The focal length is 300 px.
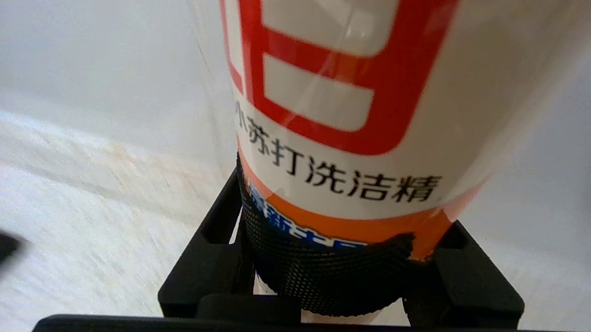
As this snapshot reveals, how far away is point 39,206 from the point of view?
23.7 centimetres

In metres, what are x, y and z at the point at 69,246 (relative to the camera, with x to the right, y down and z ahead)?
(-0.164, 0.055, 0.216)

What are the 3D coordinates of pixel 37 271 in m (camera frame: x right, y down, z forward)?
(-0.176, 0.069, 0.202)

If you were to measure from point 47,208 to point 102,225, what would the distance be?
49mm

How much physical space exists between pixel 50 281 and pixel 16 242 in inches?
1.81

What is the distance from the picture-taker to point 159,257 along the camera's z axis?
21.6 centimetres

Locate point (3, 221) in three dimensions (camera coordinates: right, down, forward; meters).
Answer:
(-0.220, 0.038, 0.225)

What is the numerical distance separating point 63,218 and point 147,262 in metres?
0.08

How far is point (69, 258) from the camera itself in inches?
8.28

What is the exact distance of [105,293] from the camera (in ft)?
0.65

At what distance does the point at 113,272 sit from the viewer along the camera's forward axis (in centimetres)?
20.7

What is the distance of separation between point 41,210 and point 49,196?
0.02 metres

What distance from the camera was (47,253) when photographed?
0.21 m

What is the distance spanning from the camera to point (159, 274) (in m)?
0.21

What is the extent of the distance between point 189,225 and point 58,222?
0.10 meters

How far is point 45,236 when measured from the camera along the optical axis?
0.719ft

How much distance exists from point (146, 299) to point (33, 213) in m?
0.12

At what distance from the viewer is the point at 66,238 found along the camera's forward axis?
221mm
